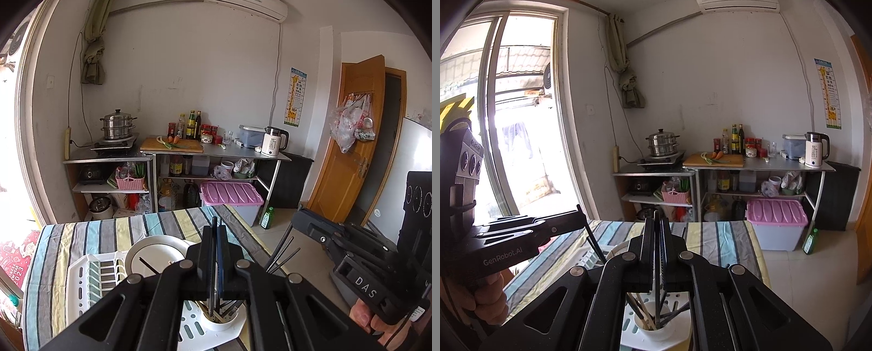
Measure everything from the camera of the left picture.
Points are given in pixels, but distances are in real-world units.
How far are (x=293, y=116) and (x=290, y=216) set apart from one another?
1187 mm

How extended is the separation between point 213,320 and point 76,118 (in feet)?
5.069

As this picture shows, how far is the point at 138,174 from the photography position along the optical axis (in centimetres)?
114.0

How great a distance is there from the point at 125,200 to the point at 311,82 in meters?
2.419

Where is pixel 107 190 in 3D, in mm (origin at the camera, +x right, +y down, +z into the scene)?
(-817, 102, 1083)

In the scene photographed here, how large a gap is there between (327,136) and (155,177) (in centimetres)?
190.9

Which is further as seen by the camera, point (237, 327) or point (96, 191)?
point (96, 191)

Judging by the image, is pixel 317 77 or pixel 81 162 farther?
pixel 317 77

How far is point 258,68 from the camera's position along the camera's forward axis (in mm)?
1405

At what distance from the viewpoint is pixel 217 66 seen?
4.362ft

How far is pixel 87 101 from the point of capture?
110.7 centimetres

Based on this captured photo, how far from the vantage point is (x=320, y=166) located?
1.829 metres

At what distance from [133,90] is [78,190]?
0.974 m

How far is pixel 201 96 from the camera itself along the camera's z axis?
1416 millimetres

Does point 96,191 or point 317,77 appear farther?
point 317,77

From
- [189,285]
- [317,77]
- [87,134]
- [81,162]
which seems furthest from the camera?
[317,77]

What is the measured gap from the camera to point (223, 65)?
1.334 metres

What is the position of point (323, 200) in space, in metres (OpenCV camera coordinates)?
(1.270, 0.269, 1.680)

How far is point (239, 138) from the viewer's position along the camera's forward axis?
1624 mm

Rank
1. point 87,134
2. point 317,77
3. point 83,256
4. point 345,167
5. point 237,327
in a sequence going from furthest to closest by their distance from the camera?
point 317,77
point 345,167
point 87,134
point 83,256
point 237,327

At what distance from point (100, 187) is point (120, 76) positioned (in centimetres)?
98.0

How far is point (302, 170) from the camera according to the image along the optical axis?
1.805 meters

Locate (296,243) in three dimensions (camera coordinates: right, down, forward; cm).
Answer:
(79.5, 65.4, 143.3)
